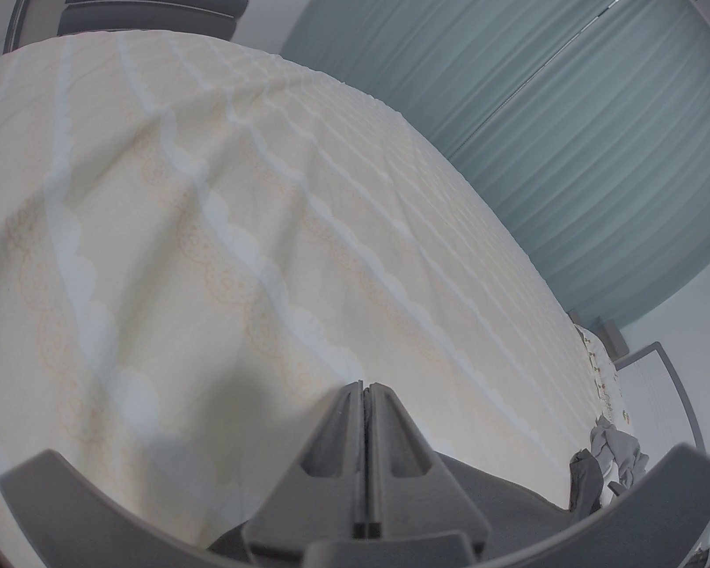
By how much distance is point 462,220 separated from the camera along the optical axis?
41.6cm

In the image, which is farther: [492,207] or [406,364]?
[492,207]

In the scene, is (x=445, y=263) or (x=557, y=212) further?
(x=557, y=212)

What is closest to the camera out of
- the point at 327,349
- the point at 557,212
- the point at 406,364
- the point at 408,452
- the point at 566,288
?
the point at 408,452

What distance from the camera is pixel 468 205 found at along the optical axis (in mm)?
552

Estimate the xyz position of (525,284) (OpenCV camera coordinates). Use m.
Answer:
(0.450, 0.006, 0.512)

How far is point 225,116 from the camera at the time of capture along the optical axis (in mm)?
155

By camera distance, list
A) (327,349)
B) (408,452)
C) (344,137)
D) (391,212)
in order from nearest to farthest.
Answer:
(408,452) < (327,349) < (391,212) < (344,137)

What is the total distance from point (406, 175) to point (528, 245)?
1292 millimetres

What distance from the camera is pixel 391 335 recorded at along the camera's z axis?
0.14 metres

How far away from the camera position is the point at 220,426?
0.226 feet

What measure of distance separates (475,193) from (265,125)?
2.904ft

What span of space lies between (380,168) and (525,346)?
1.104 feet

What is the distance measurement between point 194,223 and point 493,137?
57.97 inches

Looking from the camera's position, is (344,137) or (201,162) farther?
(344,137)

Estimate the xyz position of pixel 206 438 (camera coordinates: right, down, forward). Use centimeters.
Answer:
(-5.2, 5.5, 6.4)

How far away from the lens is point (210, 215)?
107mm

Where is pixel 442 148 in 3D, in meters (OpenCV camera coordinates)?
(0.516, -0.801, 1.168)

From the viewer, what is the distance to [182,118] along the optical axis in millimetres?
121

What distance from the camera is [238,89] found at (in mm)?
184

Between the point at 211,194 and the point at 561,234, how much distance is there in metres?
1.63

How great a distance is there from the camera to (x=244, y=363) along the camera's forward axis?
0.283ft

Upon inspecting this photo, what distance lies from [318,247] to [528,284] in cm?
63.7
